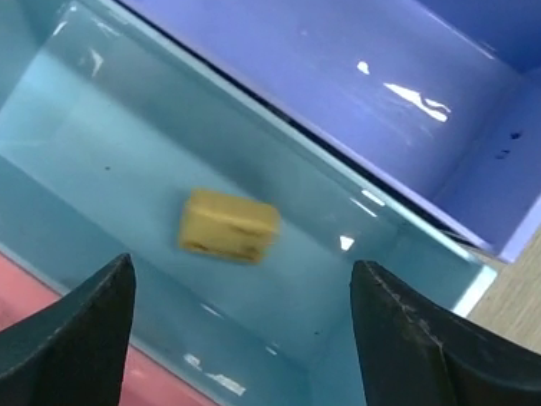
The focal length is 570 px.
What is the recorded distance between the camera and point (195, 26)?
0.215 meters

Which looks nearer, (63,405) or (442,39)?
(63,405)

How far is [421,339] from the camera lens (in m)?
0.092

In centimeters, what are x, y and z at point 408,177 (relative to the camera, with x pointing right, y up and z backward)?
(5.3, 1.0, -21.7)

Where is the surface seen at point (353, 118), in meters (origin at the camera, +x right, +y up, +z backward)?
(0.032, 0.032, -0.216)

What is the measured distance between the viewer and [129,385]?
0.227 meters

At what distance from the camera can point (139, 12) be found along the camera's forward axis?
0.479 ft

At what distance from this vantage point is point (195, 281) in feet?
0.728

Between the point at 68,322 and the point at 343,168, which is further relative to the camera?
the point at 343,168

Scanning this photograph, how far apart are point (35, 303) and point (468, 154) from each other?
0.179 metres

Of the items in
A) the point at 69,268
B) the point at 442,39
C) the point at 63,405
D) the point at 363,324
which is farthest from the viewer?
the point at 442,39

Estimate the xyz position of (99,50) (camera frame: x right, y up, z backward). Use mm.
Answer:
(-66, 59, -215)

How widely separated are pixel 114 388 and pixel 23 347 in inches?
1.71

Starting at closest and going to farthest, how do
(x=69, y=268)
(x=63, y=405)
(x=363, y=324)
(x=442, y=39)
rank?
(x=63, y=405), (x=363, y=324), (x=69, y=268), (x=442, y=39)

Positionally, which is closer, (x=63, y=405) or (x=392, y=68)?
(x=63, y=405)

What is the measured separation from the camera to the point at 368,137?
0.216 meters

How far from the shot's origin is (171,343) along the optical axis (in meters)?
0.169

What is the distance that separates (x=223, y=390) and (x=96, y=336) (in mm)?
60

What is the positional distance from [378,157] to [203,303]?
8.8 centimetres

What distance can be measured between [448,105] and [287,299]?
0.096 meters

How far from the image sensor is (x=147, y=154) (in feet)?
0.716

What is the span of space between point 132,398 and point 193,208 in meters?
0.085

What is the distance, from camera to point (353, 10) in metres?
0.212
